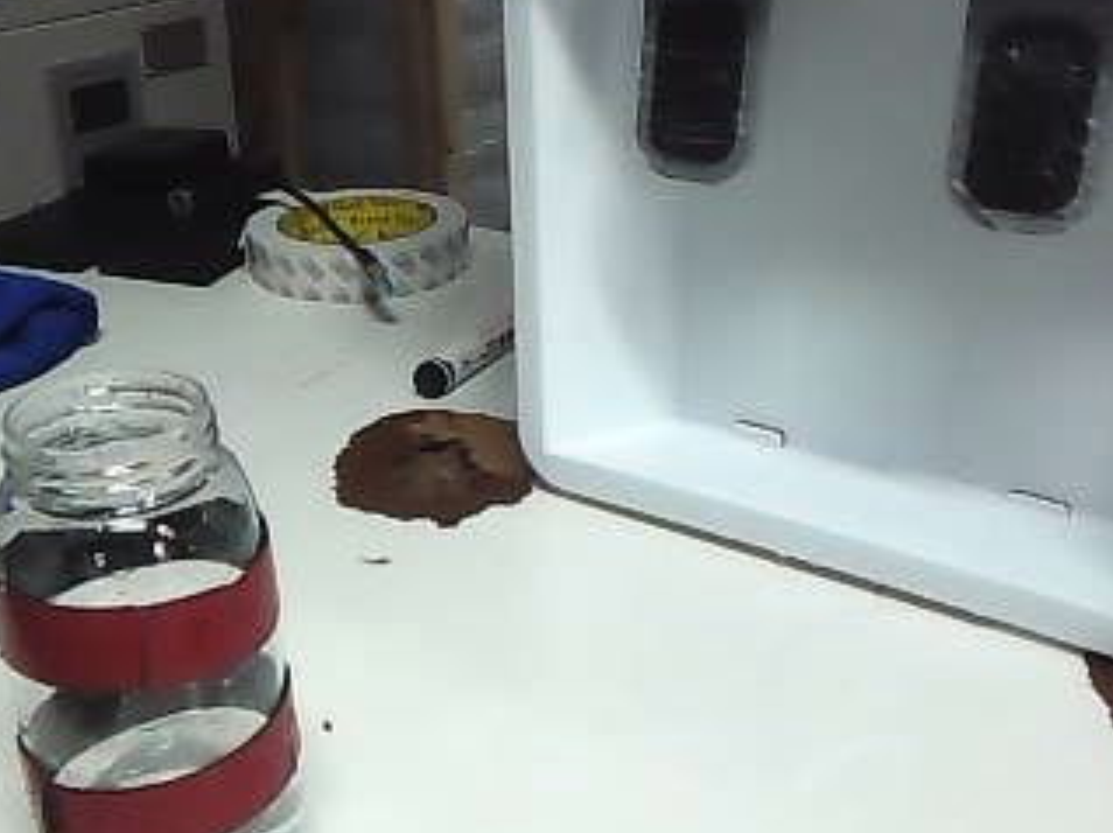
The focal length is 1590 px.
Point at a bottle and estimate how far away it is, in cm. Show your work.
Pixel: (138, 607)
Endpoints: (26, 675), (272, 640)
Size in the image = √((272 − 26)² + (675 − 640)²) = 248 px
Actual size ≈ 5.4 cm
Depth = focal length × actual size ÷ size in the image = 1590 × 5.4 ÷ 248 = 34.6 cm
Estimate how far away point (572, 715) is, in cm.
46.4
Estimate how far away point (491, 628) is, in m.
0.51
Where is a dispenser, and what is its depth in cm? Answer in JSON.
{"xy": [1002, 40], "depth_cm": 42.5}
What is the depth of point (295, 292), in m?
0.82
